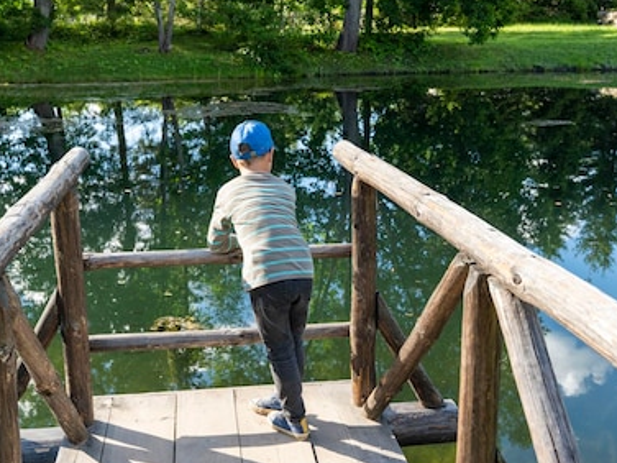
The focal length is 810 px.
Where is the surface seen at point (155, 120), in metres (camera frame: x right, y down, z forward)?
(-3.57, -2.57, 18.78)

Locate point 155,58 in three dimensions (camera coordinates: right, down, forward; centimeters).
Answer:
(-526, -594, 2775)

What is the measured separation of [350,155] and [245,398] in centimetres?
144

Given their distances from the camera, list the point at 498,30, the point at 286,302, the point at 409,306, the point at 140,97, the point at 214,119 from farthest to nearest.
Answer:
the point at 498,30 > the point at 140,97 > the point at 214,119 > the point at 409,306 > the point at 286,302

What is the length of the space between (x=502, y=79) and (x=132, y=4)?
15.0 metres

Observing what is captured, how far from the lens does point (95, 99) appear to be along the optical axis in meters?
22.5

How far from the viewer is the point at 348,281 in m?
8.52

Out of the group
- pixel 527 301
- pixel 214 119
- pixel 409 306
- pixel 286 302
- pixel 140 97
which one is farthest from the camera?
pixel 140 97

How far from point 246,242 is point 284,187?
32 centimetres

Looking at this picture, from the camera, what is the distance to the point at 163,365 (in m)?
6.41

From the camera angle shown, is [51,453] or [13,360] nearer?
[13,360]

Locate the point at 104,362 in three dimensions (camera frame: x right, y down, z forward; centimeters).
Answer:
(-164, 105, 646)

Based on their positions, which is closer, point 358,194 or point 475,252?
point 475,252

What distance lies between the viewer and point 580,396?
6017 mm

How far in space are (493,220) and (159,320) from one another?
4922 millimetres

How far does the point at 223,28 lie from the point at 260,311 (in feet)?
92.9

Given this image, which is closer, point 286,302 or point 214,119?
point 286,302

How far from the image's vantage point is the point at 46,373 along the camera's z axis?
3363mm

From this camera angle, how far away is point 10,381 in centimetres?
256

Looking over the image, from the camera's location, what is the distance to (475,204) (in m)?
11.4

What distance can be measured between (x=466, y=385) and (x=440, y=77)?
26.1 metres

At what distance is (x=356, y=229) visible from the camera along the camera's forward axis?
13.8 ft

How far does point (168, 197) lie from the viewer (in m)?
11.8
